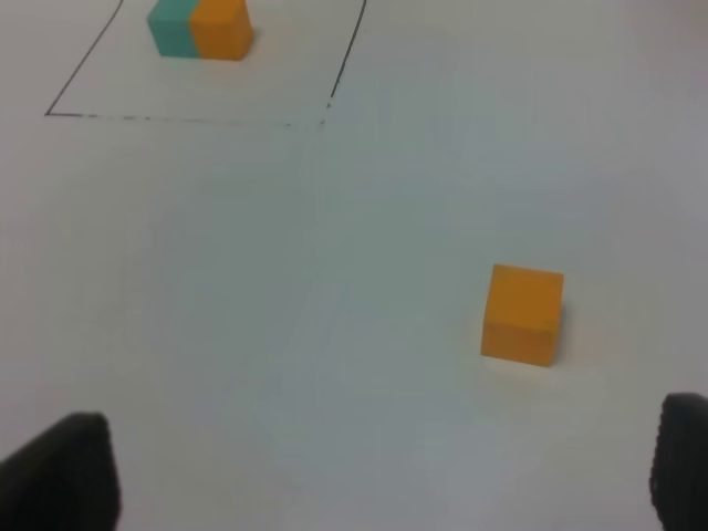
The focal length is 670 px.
Q: What's the range from the camera to the spot at (510, 471)?
A: roughly 13.7 inches
Q: What's the z-distance of the spot at (666, 114) from the camera?
A: roughly 20.0 inches
Q: Which would the camera see as farther away: the spot at (614, 487) or the spot at (449, 106)?
A: the spot at (449, 106)
Q: i need the depth for the spot at (23, 423)
A: roughly 15.3 inches
Q: Quick check: how far is the spot at (23, 423) from the spot at (614, 487)?
A: roughly 12.7 inches
Q: What distance separates the spot at (445, 183) from the camera?
A: roughly 19.0 inches
